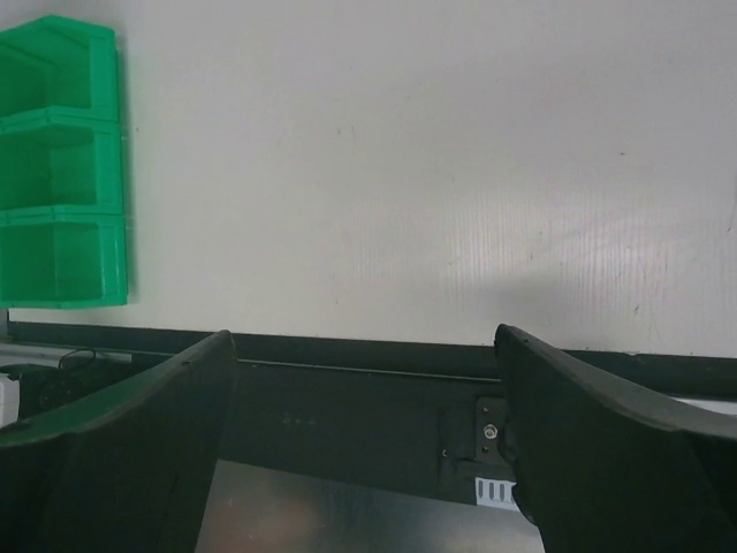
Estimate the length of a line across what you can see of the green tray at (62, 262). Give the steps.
Physical span ≈ 11.7 cm
Edges: (63, 216), (63, 308)
Apparent span = 308 − 216 = 92 px
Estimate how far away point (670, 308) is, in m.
0.40
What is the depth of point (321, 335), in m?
0.52
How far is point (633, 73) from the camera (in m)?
0.40
